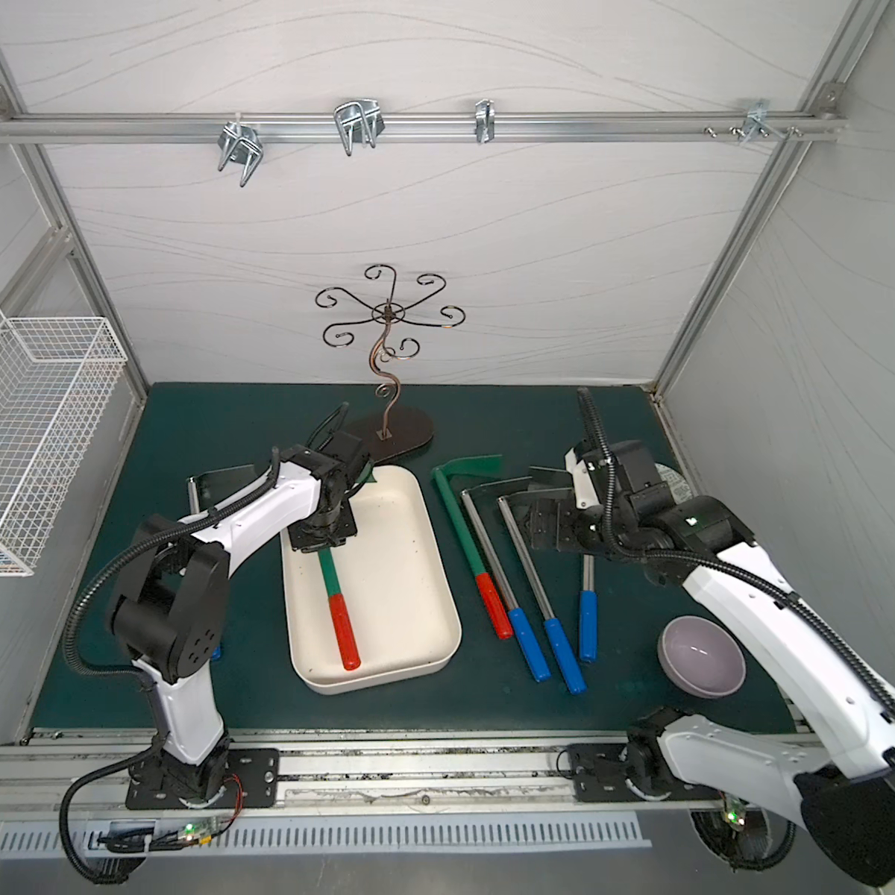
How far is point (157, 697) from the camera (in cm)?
55.8
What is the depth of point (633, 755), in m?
0.681
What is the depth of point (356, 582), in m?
0.939
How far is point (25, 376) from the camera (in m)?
0.807
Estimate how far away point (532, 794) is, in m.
0.744
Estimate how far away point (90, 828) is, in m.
0.720
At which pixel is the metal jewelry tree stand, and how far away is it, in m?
(386, 311), 0.909 m
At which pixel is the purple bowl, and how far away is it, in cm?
(708, 659), 83.6 cm
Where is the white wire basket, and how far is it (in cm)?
(24, 400), 77.7 cm
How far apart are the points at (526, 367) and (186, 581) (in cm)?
94.7
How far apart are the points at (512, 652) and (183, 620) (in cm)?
57.1
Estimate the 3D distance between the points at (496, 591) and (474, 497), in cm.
18.7
